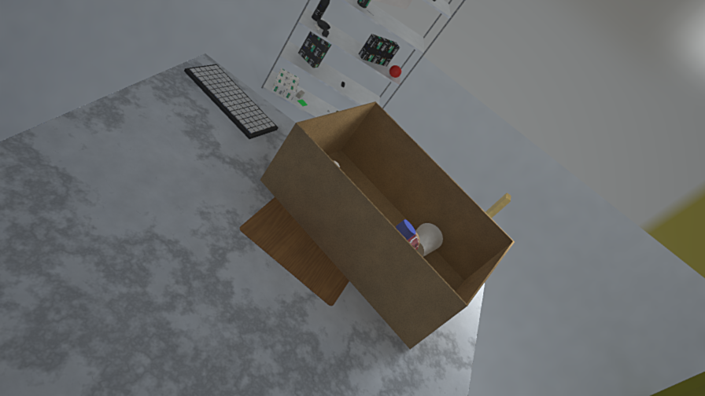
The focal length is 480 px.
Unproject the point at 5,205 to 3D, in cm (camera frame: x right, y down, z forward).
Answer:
(-65.2, 1.4, 90.2)

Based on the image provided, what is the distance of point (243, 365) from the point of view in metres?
0.949

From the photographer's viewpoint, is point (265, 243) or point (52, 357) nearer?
point (52, 357)

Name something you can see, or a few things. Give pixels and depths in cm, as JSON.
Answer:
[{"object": "cap", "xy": [406, 229], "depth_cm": 124.5}, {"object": "keyboard", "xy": [231, 100], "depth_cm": 146.2}, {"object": "cup", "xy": [429, 238], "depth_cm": 142.8}]

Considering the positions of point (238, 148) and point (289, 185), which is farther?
point (238, 148)

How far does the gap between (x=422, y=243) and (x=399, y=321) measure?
27.7 cm

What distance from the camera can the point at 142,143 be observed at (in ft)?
3.881

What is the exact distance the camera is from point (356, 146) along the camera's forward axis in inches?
62.87

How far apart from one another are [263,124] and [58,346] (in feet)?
2.796

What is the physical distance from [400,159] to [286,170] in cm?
42.0

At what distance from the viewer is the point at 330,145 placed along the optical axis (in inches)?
59.94

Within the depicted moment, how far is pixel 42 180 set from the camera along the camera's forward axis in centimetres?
97.6

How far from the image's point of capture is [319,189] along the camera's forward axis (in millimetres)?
1220

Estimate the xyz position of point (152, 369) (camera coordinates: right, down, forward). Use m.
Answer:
(-0.355, 0.305, 0.853)

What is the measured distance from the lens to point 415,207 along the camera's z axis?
1.543 metres

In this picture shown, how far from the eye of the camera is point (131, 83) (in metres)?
2.659

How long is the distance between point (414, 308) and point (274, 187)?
488 millimetres

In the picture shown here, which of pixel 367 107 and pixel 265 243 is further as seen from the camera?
pixel 367 107
